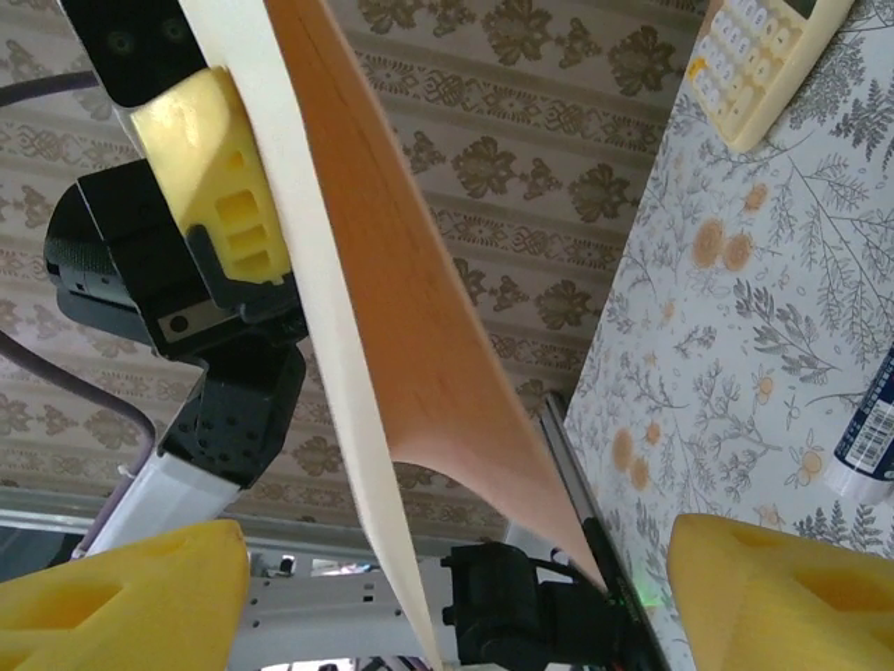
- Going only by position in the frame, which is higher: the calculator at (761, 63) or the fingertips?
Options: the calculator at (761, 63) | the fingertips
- the calculator at (761, 63)
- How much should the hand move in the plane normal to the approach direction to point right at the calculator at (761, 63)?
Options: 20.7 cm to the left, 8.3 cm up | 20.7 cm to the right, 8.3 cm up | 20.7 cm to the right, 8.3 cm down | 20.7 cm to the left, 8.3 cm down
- 20.7 cm to the right, 8.3 cm up
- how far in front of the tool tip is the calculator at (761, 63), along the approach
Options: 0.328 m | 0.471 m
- 0.328 m
